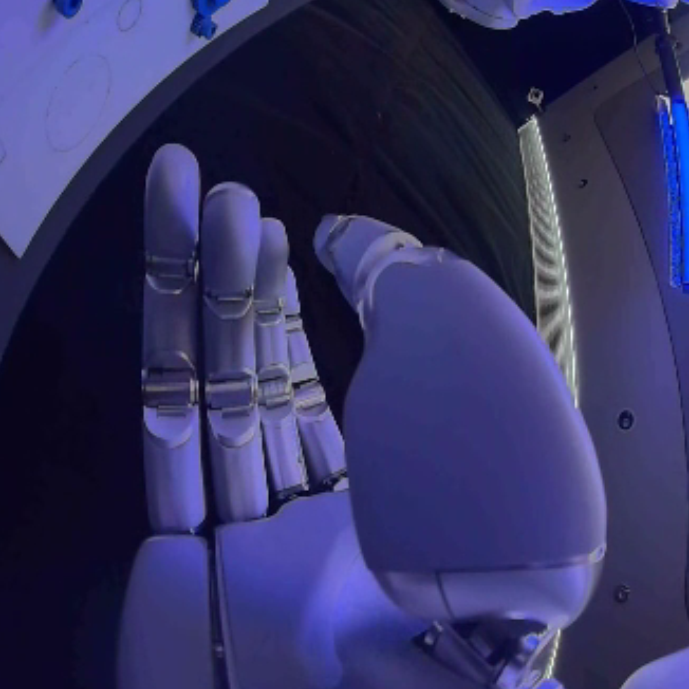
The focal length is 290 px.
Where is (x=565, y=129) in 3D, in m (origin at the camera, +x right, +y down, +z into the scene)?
(1.990, -1.539, 1.775)

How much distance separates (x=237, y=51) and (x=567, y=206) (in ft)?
7.82

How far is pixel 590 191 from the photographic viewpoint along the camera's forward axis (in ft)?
4.92

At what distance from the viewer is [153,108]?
21.9 cm

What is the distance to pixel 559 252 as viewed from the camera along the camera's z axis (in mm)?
1648

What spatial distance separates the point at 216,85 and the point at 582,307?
2.04 m

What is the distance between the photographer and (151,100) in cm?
20.5

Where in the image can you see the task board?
(22, 9)

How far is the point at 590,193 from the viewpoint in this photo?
149.7 cm

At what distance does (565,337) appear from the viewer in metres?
1.44

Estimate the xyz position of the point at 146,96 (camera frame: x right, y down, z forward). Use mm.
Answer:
(-196, -188, 194)

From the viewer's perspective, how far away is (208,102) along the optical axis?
287 millimetres

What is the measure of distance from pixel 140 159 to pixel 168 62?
0.283 feet

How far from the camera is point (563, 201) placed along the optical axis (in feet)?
5.62
